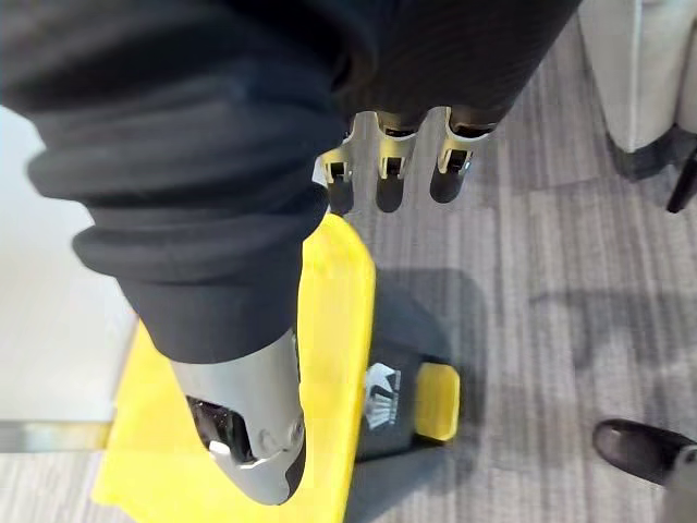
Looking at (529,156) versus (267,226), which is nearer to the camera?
(267,226)

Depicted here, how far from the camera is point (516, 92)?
0.080m

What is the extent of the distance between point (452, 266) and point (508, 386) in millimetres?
245

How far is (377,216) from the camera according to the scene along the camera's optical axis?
0.836 m

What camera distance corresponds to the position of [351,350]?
0.845 ft

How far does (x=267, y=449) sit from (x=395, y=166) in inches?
5.44

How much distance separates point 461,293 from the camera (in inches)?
25.63

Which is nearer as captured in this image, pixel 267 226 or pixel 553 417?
pixel 267 226

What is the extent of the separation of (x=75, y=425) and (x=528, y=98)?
38.03 inches

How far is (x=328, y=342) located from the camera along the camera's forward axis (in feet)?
0.868

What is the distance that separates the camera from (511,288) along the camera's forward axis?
1.995 ft

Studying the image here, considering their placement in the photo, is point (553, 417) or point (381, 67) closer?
point (381, 67)

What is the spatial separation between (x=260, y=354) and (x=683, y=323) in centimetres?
66.6

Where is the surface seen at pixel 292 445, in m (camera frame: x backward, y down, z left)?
(-0.082, 0.043, 0.012)

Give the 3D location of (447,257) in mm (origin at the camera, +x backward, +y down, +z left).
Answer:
(-692, -34, -226)

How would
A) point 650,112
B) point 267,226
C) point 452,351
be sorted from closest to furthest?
point 267,226, point 650,112, point 452,351

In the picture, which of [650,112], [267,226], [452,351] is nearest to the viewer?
[267,226]

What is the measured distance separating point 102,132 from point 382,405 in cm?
36.9

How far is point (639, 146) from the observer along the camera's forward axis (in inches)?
20.35

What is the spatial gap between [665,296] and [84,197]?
699 millimetres

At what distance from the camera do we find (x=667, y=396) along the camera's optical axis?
46.0 cm

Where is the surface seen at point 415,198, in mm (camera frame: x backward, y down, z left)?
(-786, -180, -182)

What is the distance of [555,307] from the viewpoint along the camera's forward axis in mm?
564
